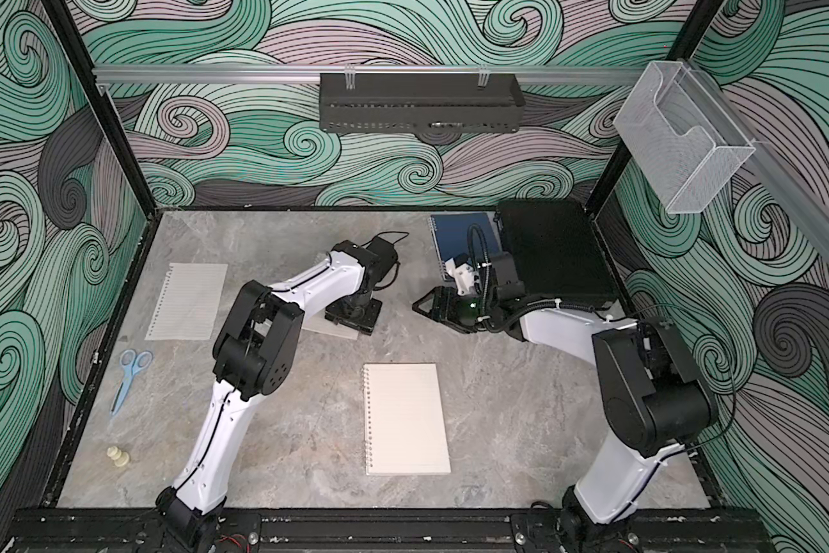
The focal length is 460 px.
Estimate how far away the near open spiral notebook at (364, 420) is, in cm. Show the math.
Physical size ≈ 20.1 cm
Opposite edges: (363, 364), (366, 475)
Apparent size = √((366 − 363)² + (475 − 364)²) = 111 px
Distance = focal length × physical size / apparent size = 460 × 20.1 / 111 = 83.3 cm
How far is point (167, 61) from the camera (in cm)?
97.0
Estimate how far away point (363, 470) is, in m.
0.82
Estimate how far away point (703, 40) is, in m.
0.89
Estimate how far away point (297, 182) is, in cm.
122.0
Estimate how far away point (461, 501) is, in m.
0.79
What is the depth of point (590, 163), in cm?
117.6
